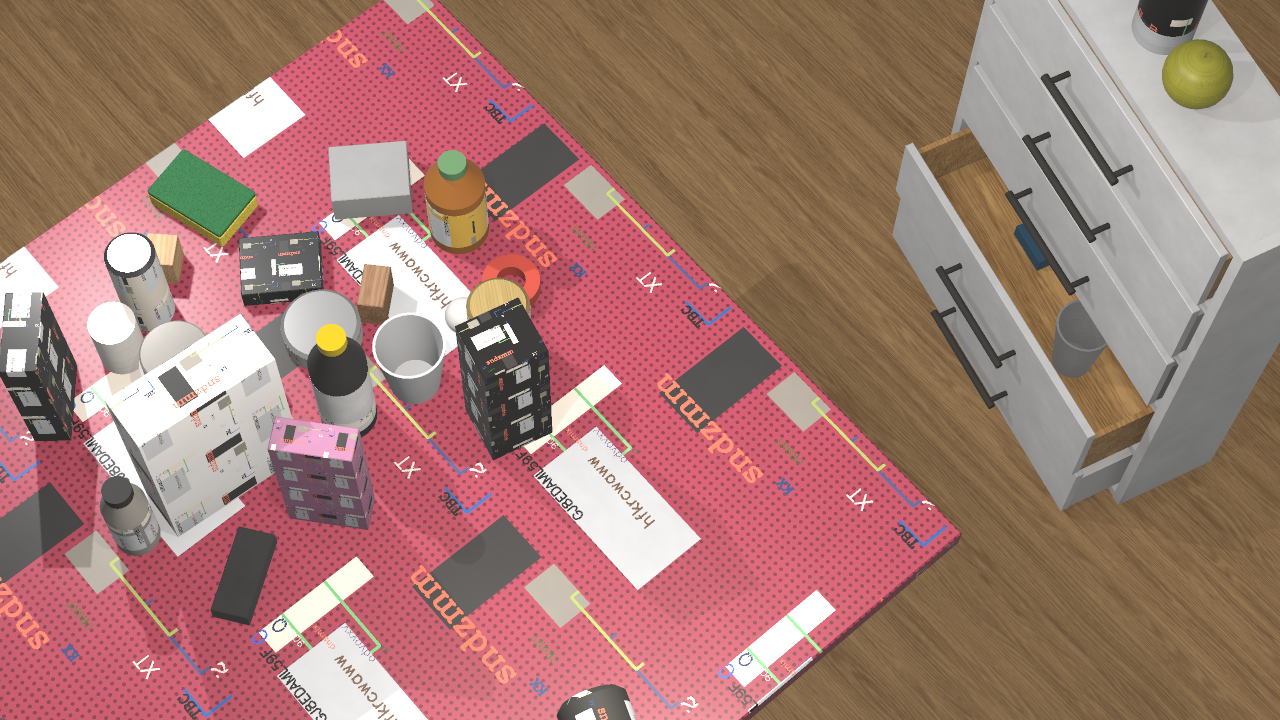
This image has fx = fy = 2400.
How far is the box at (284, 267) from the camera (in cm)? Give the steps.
Actual size ~ 8.7 cm
Edges: (240, 272), (321, 264)
Apparent size = sqrt((321 - 240)**2 + (272 - 264)**2) = 81 px
Depth = focal length * actual size / apparent size = 2400 * 8.7 / 81 = 257.8 cm
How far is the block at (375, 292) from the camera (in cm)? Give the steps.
Actual size ~ 6.2 cm
Edges: (370, 323), (380, 266)
Apparent size = sqrt((380 - 370)**2 + (323 - 266)**2) = 58 px
Depth = focal length * actual size / apparent size = 2400 * 6.2 / 58 = 256.6 cm
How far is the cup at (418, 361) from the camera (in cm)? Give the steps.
Actual size ~ 9.2 cm
Edges: (393, 316), (435, 393)
Apparent size = sqrt((435 - 393)**2 + (393 - 316)**2) = 88 px
Depth = focal length * actual size / apparent size = 2400 * 9.2 / 88 = 250.9 cm
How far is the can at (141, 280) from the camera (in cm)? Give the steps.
Actual size ~ 5.0 cm
Edges: (116, 290), (162, 272)
Apparent size = sqrt((162 - 116)**2 + (290 - 272)**2) = 49 px
Depth = focal length * actual size / apparent size = 2400 * 5.0 / 49 = 244.9 cm
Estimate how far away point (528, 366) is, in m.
2.367
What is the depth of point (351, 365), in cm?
240.7
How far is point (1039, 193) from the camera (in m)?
3.233
